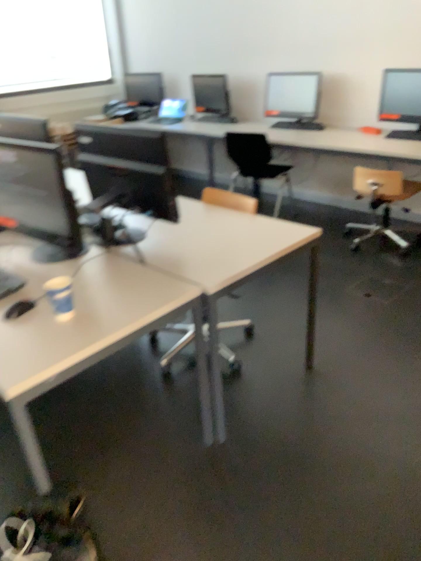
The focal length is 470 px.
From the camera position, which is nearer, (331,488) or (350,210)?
(331,488)

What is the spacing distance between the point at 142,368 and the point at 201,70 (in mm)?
3646

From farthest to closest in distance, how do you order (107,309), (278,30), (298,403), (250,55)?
(250,55), (278,30), (298,403), (107,309)

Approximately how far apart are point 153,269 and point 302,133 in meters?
2.76

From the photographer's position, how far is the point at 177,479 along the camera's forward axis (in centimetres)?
179

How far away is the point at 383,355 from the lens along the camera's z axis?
242 cm

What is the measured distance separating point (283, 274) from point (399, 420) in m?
1.53

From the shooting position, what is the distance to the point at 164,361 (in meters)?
2.41

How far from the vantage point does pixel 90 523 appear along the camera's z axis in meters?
1.63

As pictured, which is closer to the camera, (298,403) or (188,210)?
(298,403)

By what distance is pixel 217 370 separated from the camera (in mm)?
1856

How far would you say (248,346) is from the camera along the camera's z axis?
2.56 m

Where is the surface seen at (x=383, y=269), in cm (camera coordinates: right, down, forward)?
(122, -3, 330)

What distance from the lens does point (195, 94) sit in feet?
15.9

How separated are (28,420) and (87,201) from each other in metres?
0.79

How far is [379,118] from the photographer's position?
3.86 meters

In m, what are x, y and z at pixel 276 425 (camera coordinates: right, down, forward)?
(0.29, 0.64, 2.02)

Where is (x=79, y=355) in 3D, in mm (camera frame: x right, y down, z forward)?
(-368, 227, 1332)

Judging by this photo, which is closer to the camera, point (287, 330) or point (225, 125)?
point (287, 330)

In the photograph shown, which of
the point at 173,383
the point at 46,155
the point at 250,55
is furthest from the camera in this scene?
the point at 250,55

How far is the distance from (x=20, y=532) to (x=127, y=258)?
3.26ft

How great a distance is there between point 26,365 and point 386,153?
9.86 feet

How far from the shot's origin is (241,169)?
4.32m
